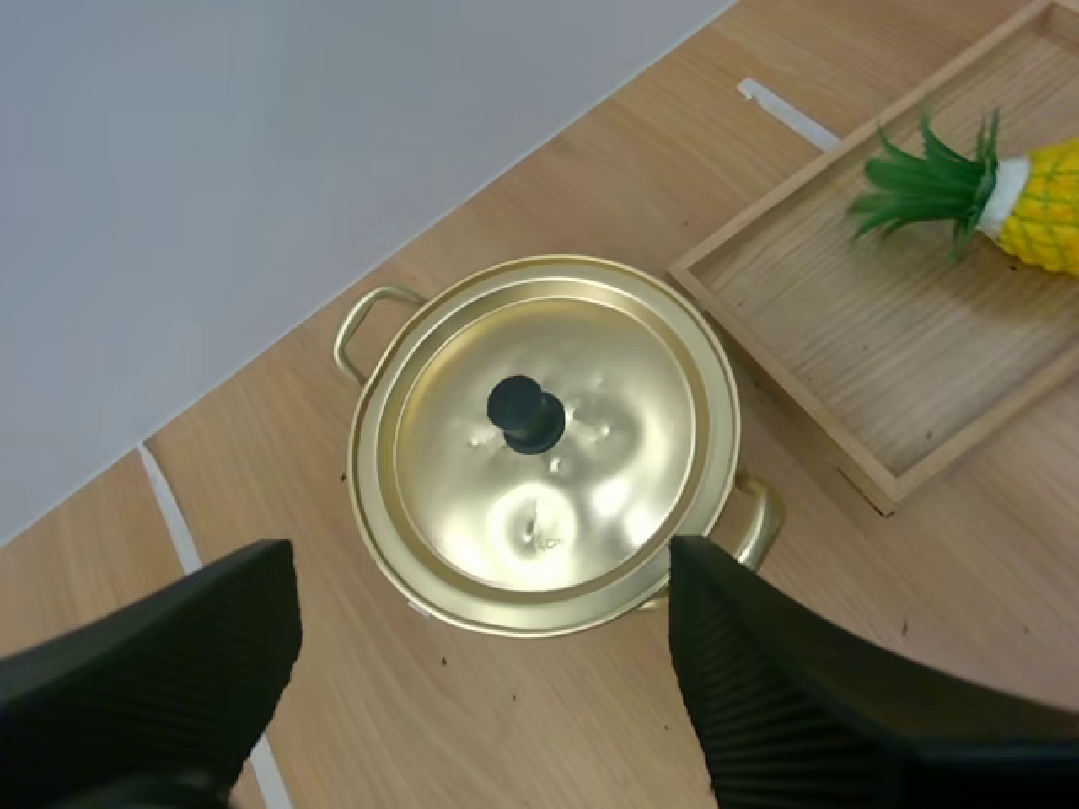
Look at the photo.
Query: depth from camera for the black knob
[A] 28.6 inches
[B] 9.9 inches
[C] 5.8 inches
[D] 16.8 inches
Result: [B] 9.9 inches
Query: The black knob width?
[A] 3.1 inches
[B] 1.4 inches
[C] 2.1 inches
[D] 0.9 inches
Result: [D] 0.9 inches
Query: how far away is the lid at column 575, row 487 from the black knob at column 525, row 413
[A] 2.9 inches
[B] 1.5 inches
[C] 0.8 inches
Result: [B] 1.5 inches
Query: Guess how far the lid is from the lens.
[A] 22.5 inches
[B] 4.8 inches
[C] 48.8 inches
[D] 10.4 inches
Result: [D] 10.4 inches
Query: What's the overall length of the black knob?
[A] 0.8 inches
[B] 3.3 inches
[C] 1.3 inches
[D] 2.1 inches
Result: [C] 1.3 inches
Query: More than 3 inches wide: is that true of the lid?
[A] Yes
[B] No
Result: [A] Yes
